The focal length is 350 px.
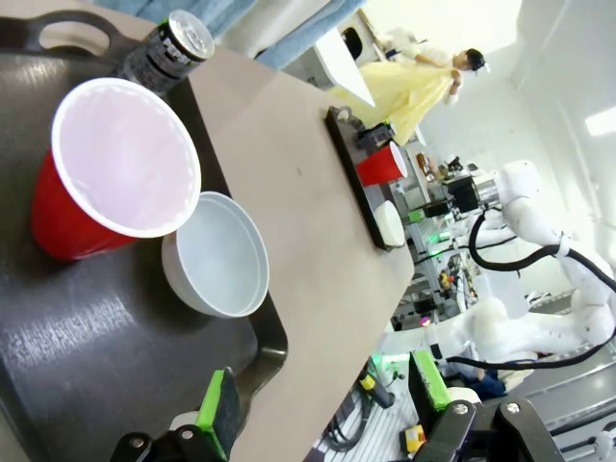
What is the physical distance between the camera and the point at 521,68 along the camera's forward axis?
9.884 feet

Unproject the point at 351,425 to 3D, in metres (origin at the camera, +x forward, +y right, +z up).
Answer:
(0.759, 0.107, -0.461)

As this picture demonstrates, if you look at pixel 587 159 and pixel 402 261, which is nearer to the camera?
pixel 402 261

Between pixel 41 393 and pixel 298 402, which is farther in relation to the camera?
pixel 298 402

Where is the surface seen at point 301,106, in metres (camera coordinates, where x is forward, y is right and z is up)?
(0.719, -0.013, 0.280)

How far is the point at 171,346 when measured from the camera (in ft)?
0.886

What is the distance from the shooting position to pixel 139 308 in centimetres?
25.4

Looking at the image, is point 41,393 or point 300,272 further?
point 300,272

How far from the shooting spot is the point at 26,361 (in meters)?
0.159

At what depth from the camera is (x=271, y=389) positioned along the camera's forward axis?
0.359 metres

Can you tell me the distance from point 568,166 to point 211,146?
4.161 m

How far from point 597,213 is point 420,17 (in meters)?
2.908

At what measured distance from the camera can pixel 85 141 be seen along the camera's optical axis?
0.175 metres

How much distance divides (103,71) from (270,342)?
338 mm

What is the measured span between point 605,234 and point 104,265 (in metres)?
4.417

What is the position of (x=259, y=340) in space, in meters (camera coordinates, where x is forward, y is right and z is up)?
(0.371, -0.053, -0.115)

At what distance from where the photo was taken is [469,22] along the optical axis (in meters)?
2.856

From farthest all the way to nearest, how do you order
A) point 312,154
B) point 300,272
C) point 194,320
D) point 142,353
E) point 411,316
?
point 411,316, point 312,154, point 300,272, point 194,320, point 142,353

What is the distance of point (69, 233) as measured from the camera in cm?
15.2

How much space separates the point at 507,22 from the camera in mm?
2627

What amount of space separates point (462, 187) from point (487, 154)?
3.486m

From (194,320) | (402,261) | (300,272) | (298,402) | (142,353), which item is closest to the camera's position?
(142,353)

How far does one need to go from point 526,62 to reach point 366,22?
5.822 feet
